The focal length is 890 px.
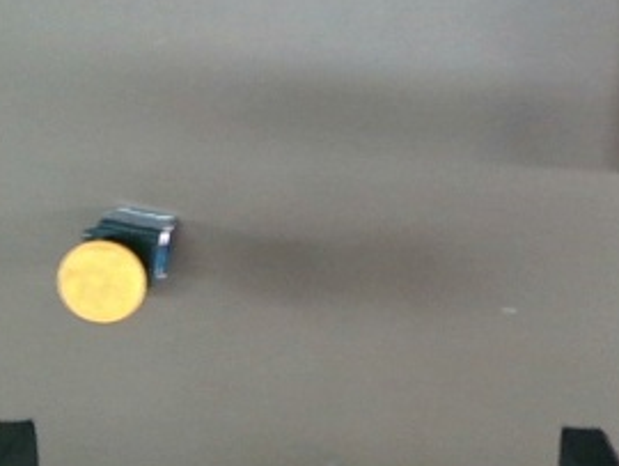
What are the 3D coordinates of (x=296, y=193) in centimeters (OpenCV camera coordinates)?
(-0.6, -2.2, 47.8)

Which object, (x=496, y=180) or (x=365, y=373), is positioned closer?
(x=496, y=180)

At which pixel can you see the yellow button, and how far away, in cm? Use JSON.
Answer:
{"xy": [108, 274], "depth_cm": 41.5}

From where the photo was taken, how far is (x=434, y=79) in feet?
1.500

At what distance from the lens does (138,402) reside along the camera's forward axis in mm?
517

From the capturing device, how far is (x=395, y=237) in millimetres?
482

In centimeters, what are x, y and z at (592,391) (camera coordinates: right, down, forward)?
(15.9, 8.8, 50.0)

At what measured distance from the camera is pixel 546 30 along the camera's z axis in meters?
0.447

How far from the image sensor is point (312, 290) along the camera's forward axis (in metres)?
0.492

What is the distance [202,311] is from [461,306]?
0.142m

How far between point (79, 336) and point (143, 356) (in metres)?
0.037

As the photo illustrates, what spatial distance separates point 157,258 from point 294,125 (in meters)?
0.098

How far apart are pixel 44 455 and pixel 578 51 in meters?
0.372

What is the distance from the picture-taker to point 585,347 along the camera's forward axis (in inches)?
19.41

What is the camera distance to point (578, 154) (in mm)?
464

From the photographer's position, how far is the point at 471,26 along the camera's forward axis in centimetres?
44.9

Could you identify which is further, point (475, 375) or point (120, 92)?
point (475, 375)
